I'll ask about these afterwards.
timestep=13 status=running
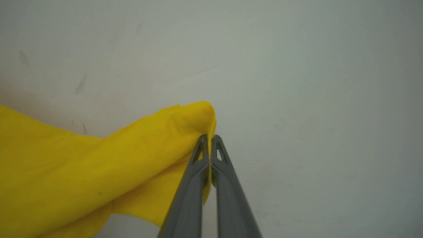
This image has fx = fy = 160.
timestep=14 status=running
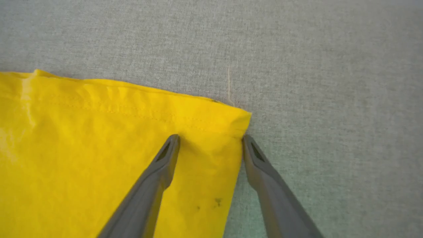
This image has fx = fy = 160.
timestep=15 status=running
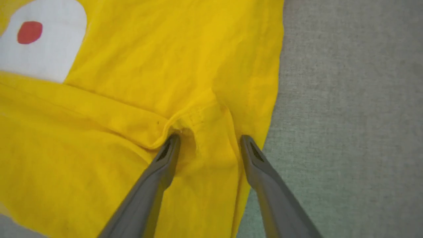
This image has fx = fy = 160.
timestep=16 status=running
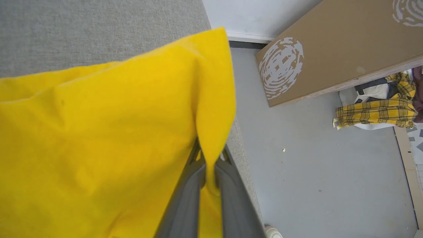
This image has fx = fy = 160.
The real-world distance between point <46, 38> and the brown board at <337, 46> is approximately 23.1 in.
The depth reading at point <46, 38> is 4.7 in.
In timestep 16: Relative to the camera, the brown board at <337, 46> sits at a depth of 17.1 in.
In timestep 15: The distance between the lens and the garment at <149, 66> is 4.3 in.
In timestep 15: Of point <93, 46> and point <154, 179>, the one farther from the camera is point <93, 46>.
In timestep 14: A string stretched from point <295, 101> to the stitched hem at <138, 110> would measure 4.2 in.
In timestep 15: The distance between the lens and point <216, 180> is 3.8 in.
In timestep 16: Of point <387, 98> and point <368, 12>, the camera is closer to point <368, 12>.
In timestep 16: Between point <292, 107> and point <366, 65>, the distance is 14.0 in.
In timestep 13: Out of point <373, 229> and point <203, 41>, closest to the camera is point <203, 41>.
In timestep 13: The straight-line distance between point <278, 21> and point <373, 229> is 14.5 in.
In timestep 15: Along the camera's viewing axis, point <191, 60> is 4.2 in out.
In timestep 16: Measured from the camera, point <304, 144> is 28.2 in away.
